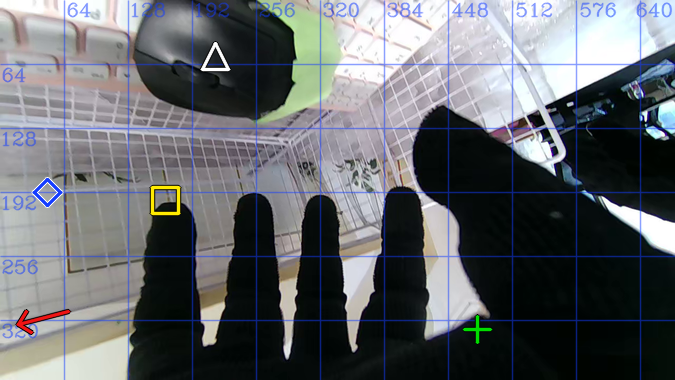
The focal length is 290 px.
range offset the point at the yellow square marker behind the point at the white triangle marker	10.6 inches
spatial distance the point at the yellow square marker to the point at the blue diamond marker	4.7 inches
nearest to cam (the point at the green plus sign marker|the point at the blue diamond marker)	the point at the green plus sign marker
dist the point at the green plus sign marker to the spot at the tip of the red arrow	15.9 inches
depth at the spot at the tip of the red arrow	10.6 inches
